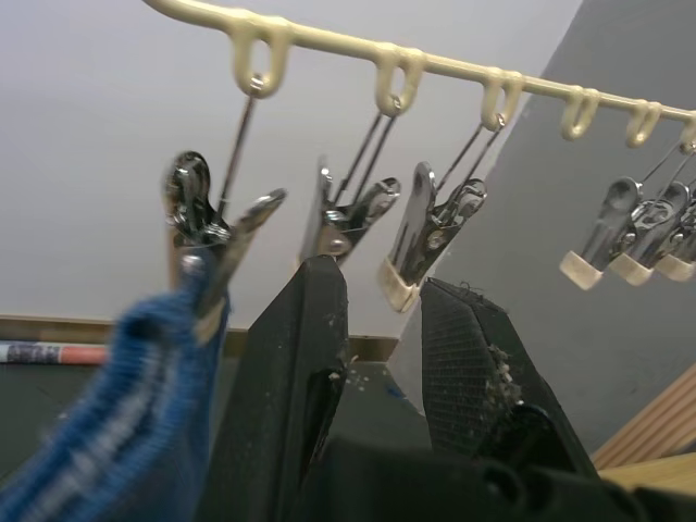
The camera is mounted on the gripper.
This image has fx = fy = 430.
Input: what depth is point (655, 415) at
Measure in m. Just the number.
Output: 0.611
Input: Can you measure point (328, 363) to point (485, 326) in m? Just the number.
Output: 0.029
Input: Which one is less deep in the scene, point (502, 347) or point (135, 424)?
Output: point (502, 347)
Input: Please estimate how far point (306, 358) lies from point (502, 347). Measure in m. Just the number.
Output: 0.033
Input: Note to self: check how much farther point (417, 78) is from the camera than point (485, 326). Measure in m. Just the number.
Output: 0.102
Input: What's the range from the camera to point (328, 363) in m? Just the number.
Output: 0.068
